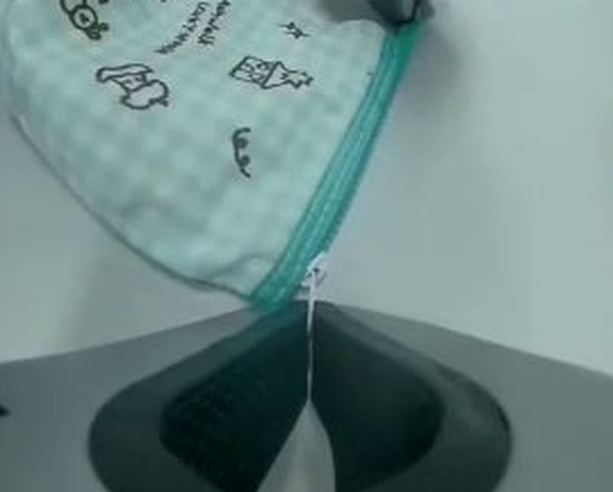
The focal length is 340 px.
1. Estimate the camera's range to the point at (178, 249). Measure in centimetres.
About 10.6 cm.
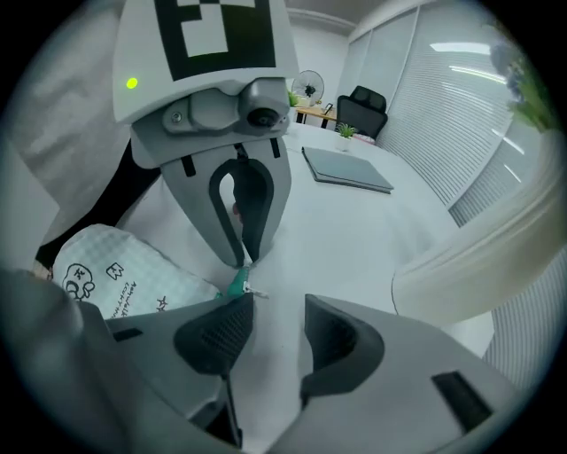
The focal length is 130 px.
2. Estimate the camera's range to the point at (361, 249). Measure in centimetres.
About 16.6 cm.
